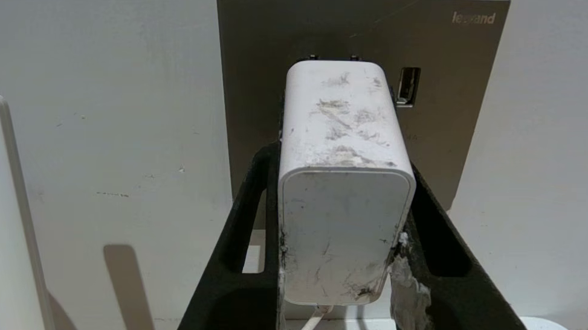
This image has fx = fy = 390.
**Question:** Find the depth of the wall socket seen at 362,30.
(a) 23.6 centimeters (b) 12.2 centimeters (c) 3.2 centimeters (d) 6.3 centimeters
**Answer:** (b)

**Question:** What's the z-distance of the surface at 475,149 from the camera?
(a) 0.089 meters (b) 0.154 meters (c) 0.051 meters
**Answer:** (b)

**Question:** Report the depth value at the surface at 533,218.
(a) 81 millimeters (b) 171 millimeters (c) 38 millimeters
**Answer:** (b)

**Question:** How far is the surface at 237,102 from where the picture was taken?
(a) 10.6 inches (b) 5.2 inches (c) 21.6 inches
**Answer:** (b)

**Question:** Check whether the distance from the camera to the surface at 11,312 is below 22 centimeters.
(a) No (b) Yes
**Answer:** (b)

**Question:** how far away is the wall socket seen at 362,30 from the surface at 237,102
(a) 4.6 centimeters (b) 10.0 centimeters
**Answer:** (a)

